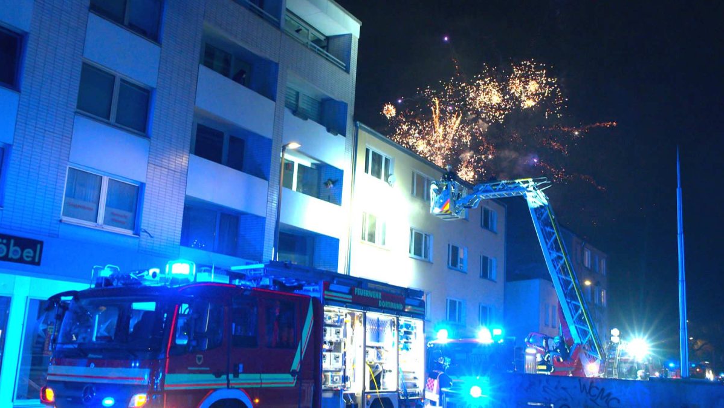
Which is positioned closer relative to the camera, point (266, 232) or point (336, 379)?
point (336, 379)

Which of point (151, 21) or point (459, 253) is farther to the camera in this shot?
point (459, 253)

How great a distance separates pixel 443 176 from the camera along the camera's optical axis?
78.8 feet

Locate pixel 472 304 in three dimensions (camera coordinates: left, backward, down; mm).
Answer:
(-5133, -32221, 4657)

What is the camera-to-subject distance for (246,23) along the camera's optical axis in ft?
68.3

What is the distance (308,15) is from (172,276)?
16.0 metres

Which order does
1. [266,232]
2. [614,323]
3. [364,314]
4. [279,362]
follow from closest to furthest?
1. [279,362]
2. [364,314]
3. [266,232]
4. [614,323]

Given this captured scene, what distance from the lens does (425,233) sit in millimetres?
29157

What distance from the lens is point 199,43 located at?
19061 millimetres

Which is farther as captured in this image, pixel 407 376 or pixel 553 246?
pixel 553 246

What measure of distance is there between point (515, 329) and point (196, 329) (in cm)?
3136

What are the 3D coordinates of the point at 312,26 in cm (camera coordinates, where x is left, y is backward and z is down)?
(179, -2523, -641)

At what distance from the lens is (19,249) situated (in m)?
14.1

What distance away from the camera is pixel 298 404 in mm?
11306

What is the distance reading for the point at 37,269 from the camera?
14.4 m

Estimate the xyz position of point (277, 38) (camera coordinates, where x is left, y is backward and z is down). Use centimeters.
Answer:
(267, -2206, -524)

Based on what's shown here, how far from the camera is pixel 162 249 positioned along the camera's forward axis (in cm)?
1741

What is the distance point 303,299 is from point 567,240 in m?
35.2

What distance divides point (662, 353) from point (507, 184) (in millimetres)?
47203

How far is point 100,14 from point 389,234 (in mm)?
13650

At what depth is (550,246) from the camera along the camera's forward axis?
22626 millimetres

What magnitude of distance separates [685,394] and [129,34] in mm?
14239

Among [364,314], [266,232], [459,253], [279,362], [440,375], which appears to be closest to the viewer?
[279,362]
